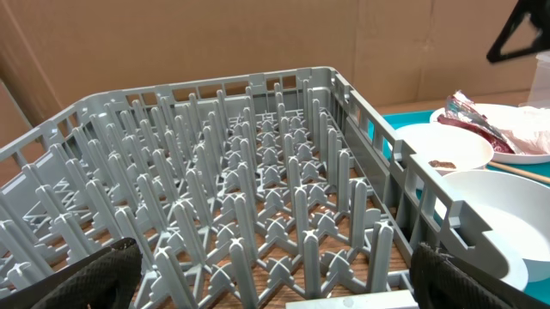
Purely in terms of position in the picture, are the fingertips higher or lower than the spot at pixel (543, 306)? higher
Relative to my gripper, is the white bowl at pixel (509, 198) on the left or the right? right
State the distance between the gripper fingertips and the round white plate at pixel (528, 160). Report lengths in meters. 0.437 m
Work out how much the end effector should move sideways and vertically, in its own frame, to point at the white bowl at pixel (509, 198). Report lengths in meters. 0.250 m right / 0.100 m down
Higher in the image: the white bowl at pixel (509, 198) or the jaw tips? the white bowl at pixel (509, 198)
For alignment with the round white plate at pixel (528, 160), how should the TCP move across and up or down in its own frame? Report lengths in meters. 0.338 m right / 0.097 m down
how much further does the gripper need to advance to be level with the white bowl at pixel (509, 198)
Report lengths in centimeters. 17.5 cm
